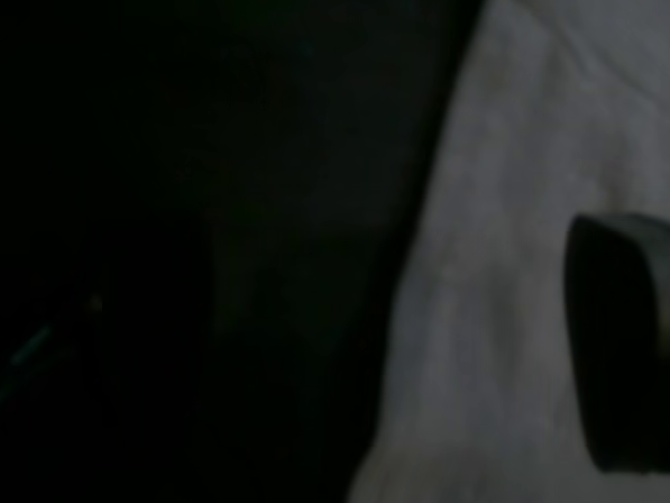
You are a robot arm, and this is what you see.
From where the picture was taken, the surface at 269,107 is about 13.2 centimetres away.
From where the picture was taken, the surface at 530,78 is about 14.9 centimetres away.
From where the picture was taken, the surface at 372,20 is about 13.7 centimetres away.
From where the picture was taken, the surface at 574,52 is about 15.3 centimetres away.
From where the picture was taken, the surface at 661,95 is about 16.2 centimetres away.
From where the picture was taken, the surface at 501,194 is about 14.8 centimetres away.
